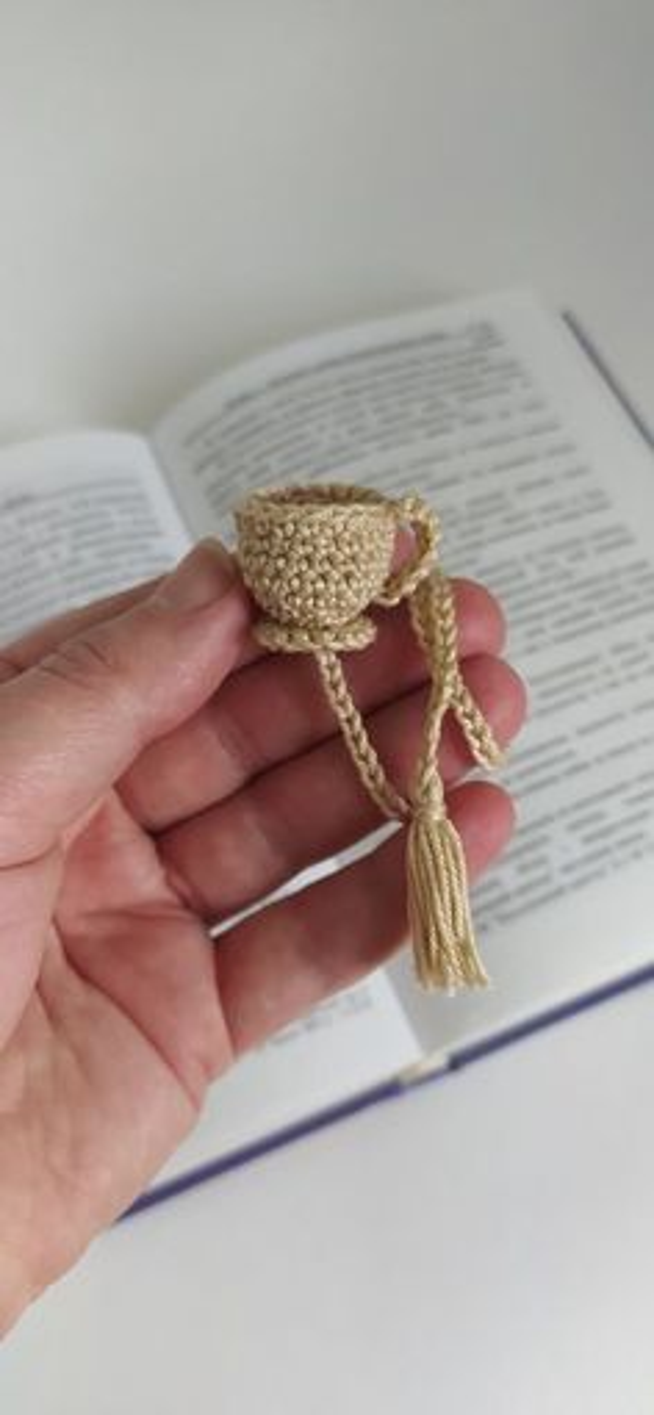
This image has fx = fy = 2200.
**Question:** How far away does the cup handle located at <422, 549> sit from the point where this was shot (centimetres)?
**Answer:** Roughly 40.2 centimetres.

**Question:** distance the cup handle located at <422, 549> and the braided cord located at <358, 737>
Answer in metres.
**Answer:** Best guess: 0.038 metres.

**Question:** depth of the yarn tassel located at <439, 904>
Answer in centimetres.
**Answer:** The camera is 40.0 centimetres from the yarn tassel located at <439, 904>.

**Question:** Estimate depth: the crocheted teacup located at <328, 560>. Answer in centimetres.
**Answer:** It's 38.5 centimetres away.

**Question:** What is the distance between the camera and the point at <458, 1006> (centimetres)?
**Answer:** It's 43.5 centimetres away.

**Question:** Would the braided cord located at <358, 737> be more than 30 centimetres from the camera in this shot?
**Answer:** yes

